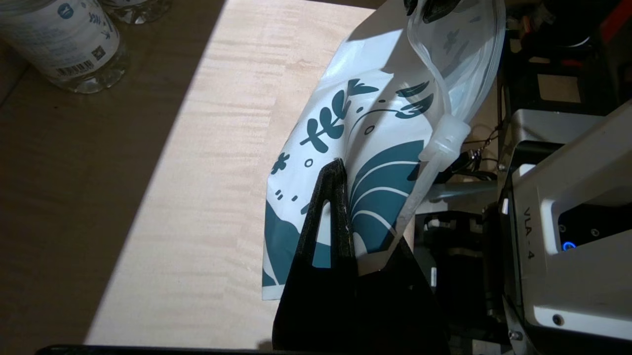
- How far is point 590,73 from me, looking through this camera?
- 0.457 meters
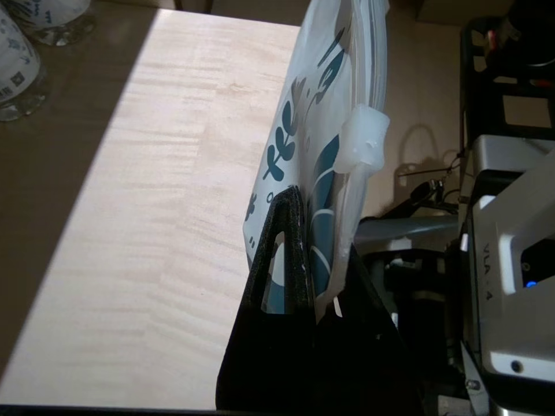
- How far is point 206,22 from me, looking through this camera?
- 0.350 meters
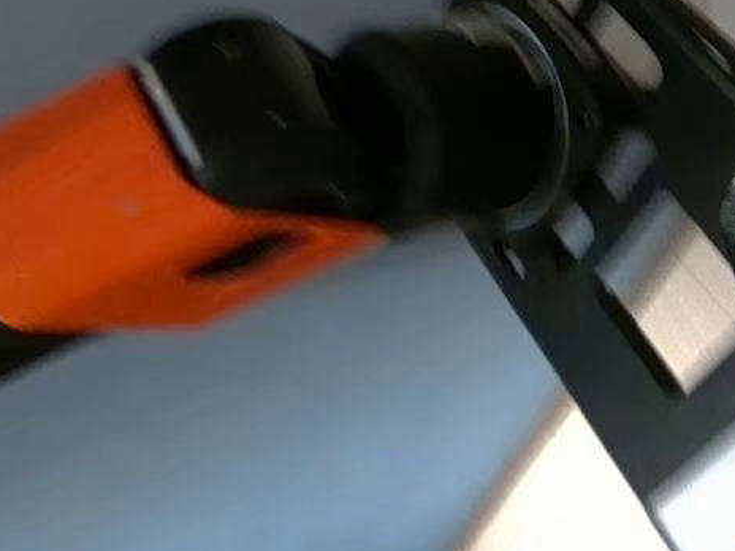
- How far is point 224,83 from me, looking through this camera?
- 0.336 meters
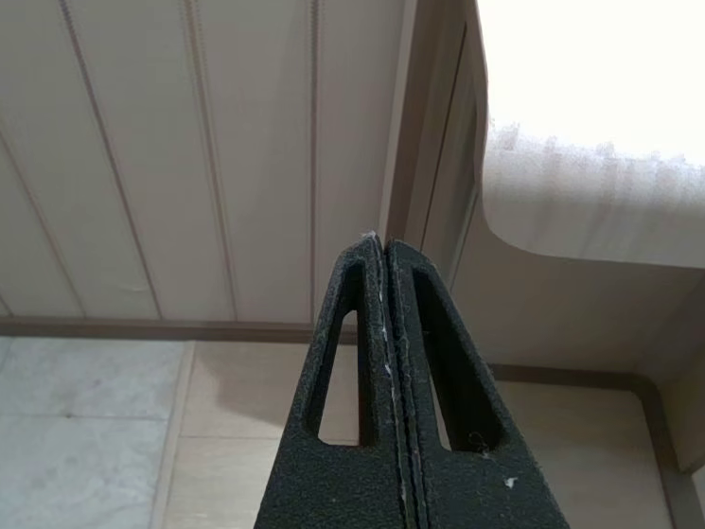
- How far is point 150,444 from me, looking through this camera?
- 1.135 meters
